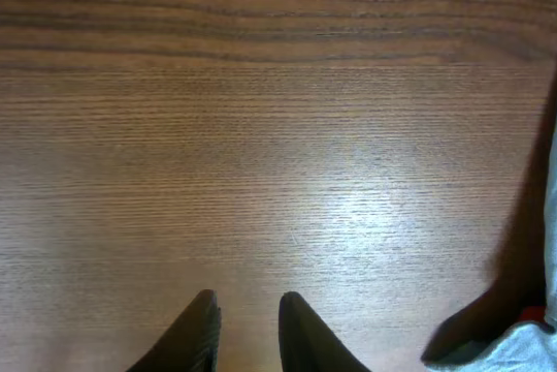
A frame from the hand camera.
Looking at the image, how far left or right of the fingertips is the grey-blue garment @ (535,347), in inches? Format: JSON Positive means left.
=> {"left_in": -8}
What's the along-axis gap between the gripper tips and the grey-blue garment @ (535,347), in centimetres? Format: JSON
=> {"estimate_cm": 9}
